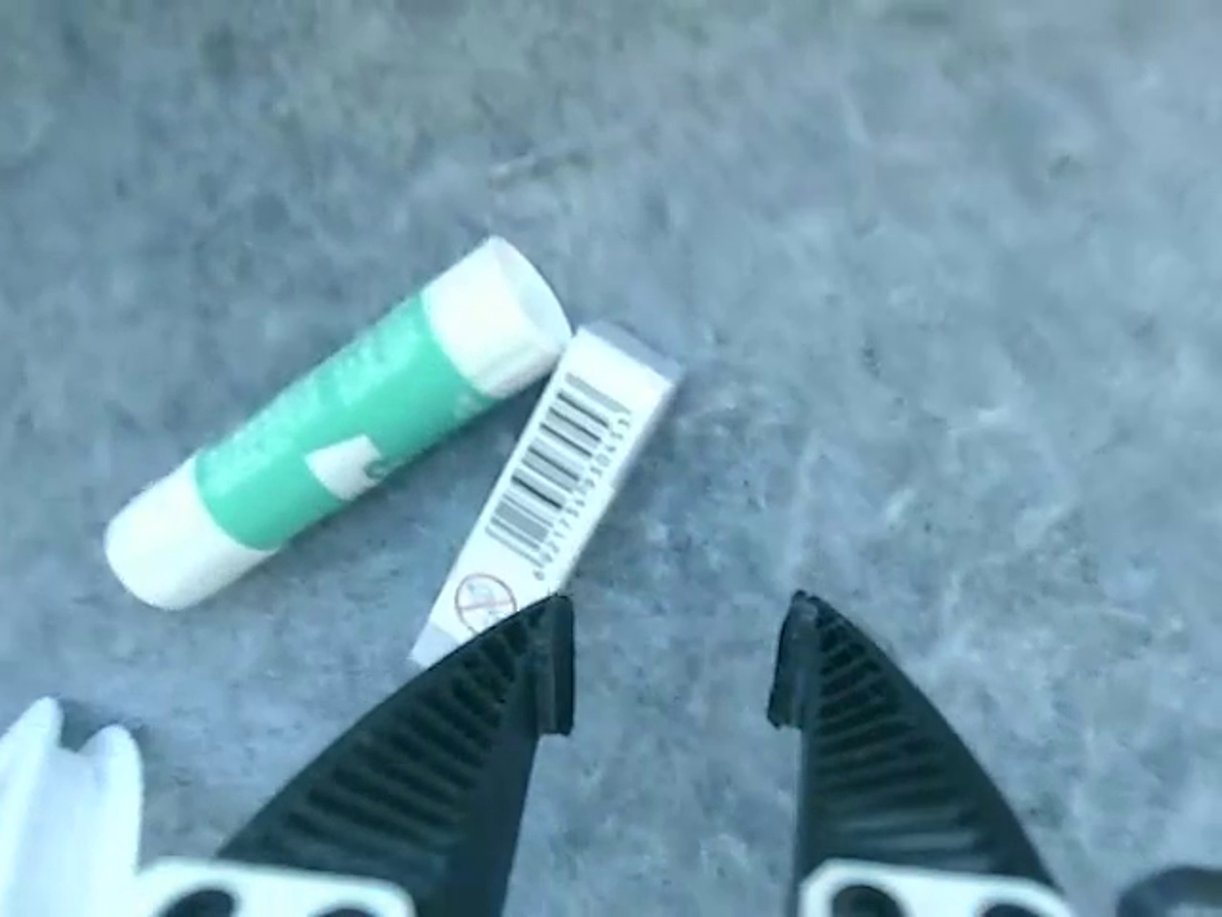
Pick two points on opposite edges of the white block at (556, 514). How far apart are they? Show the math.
Real span ≈ 1.6 cm
Opposite edges: (495, 483), (592, 533)
Span in the image = sqrt((592 - 495)^2 + (533 - 483)^2) = 109 px
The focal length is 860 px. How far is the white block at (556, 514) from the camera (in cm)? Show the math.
Distance from the camera = focal length * real span / span in the image = 860 * 1.6 / 109 = 12.6 cm
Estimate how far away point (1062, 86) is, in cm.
11.3
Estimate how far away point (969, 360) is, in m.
0.12
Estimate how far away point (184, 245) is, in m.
0.14
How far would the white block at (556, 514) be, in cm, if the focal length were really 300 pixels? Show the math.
Distance from the camera = focal length * real span / span in the image = 300 * 1.6 / 109 = 4.4 cm
